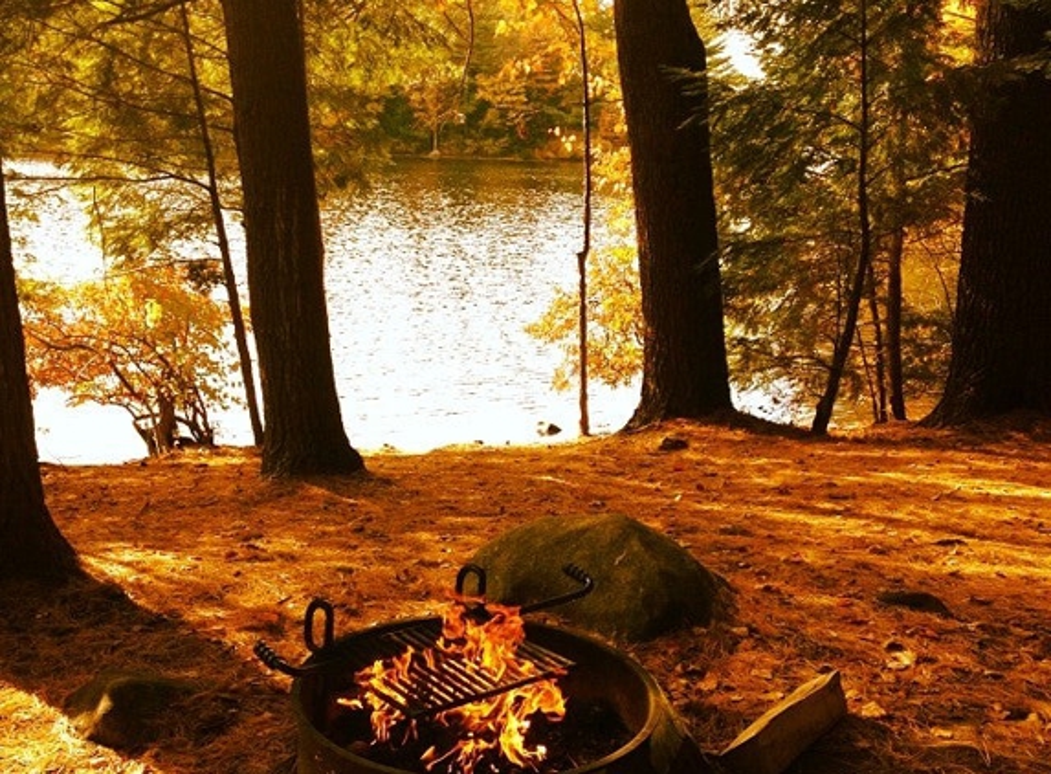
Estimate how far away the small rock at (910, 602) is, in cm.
393.1
